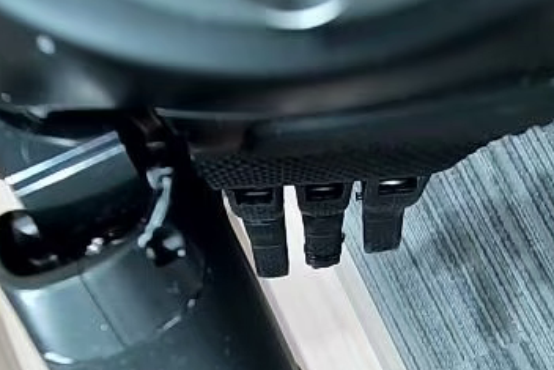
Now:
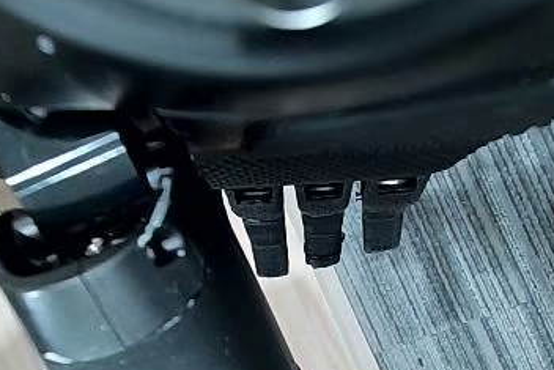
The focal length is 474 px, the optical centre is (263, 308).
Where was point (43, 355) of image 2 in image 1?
on the gripper
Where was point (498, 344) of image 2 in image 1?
[539, 368]
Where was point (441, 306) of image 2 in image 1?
[479, 331]
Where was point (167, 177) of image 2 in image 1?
on the gripper
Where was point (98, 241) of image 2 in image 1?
on the gripper
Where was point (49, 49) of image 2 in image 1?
on the gripper
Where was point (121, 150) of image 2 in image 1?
on the gripper
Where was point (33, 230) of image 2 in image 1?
on the gripper
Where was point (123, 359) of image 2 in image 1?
on the gripper
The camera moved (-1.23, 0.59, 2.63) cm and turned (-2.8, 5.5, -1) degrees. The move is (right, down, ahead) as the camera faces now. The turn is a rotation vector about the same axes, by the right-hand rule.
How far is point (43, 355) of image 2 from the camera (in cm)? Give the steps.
Match in image 1: it moves with the camera, so can't triangulate
Depth ≈ 5.8 cm
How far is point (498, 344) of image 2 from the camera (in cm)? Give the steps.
Match in image 1: (539, 368)
Lens distortion: small
Without the rotation = (539, 368) rotated by (2.8, -5.5, 1) degrees = (479, 346)
Parallax in x = 479 - 498 = -19 px
Pixels from centre = 479 - 263 = 216 px
Depth = (focal length * move right - pixels from centre * move ahead) / parallax = (474 * (-1.23) - 216 * 2.63) / (-19) = (-583.02 - 568.08) / (-19) = -1151.1 / (-19) = 60.6 cm
